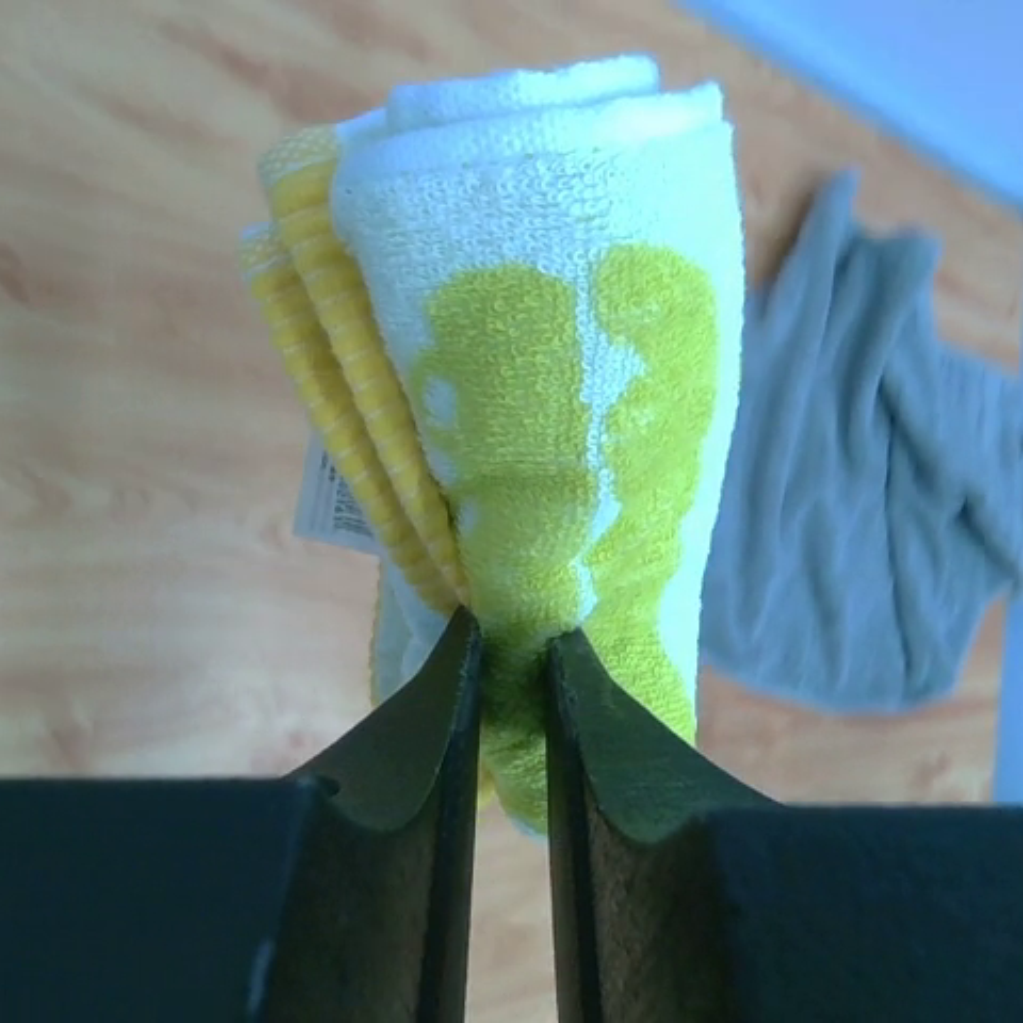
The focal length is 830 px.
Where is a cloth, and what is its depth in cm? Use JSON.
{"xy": [879, 516], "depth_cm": 63.1}
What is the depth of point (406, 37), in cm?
39.1
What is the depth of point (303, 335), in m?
0.12
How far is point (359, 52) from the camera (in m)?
0.38
